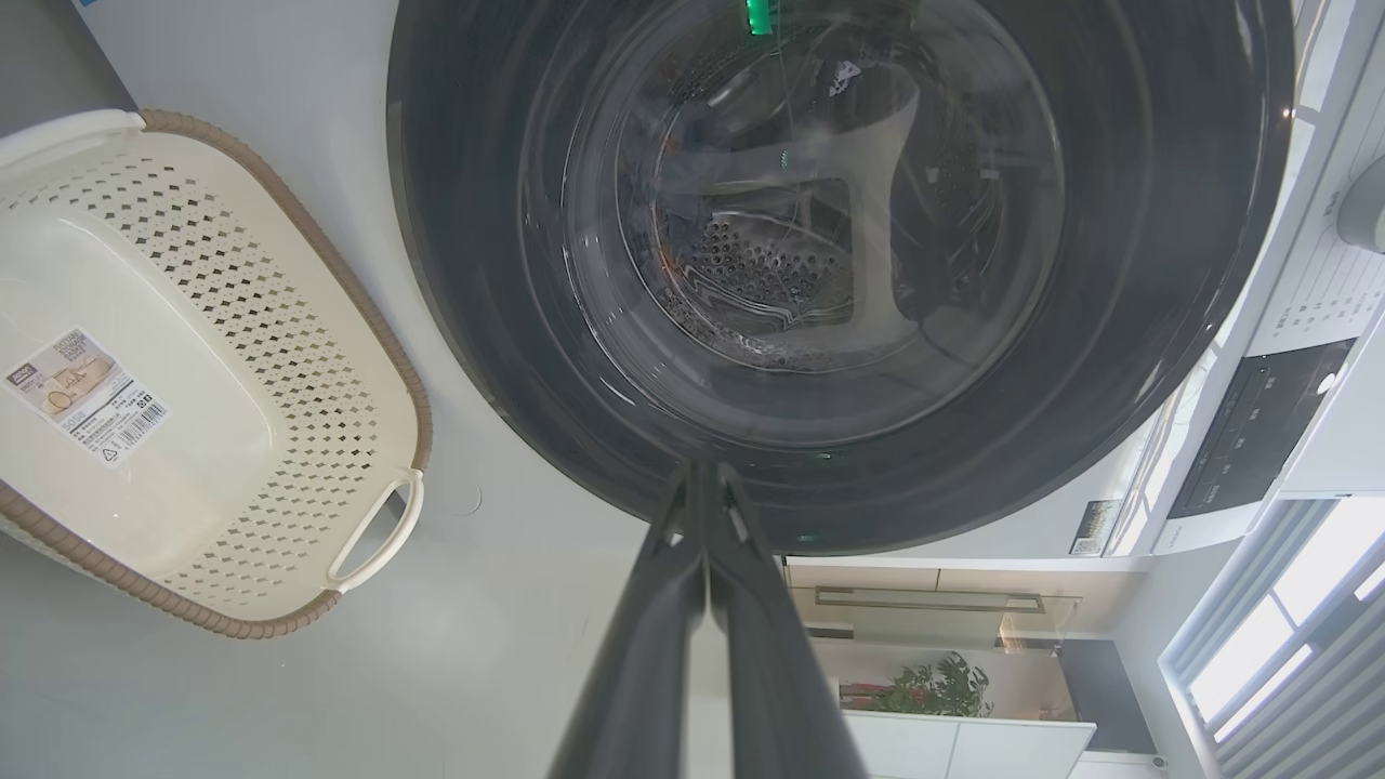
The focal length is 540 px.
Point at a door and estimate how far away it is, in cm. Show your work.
Position in the image: (1136, 269)
Opposite edges: (418, 278), (1245, 278)
Span in the image = 1245 − 418 = 827 px
True span ≈ 46.3 cm
Depth = focal length × true span ÷ span in the image = 540 × 46.3 ÷ 827 = 30.2 cm
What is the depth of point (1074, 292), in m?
0.31
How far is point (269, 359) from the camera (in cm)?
41.6
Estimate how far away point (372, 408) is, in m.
0.44
